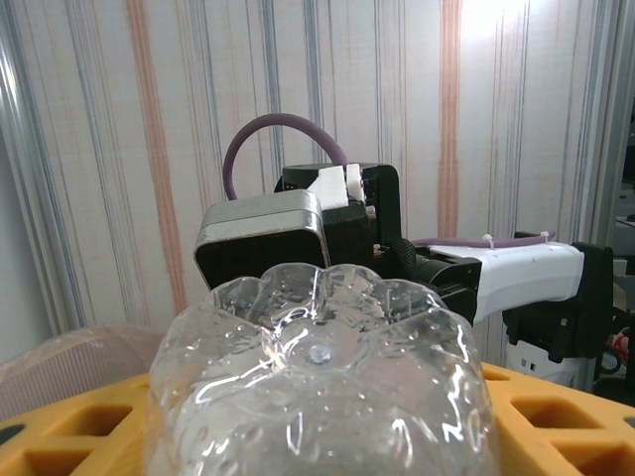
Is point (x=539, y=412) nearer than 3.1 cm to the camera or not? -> No.
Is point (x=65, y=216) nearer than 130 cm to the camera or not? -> Yes.
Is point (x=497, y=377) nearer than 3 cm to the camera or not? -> No.
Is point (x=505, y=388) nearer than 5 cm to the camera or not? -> No.
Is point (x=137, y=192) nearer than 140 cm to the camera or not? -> Yes.
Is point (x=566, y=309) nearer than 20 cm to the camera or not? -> No.
